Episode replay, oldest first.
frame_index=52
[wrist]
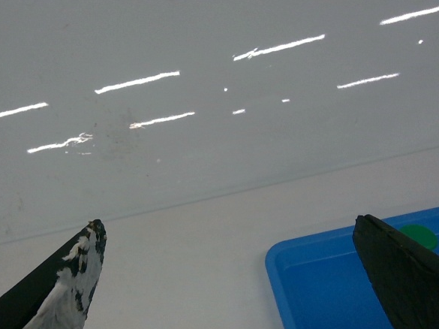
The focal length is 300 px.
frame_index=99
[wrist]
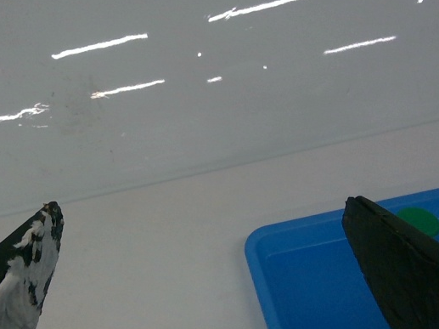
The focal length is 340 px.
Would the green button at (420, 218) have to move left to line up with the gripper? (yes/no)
yes

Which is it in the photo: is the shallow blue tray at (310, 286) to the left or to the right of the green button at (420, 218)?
left

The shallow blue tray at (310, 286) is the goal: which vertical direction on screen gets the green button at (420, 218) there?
down

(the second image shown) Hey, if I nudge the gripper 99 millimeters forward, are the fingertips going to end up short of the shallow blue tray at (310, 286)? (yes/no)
yes

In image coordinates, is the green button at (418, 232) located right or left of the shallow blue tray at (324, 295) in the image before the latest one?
right

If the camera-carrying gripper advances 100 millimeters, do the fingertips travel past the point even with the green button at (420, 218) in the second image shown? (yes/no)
no

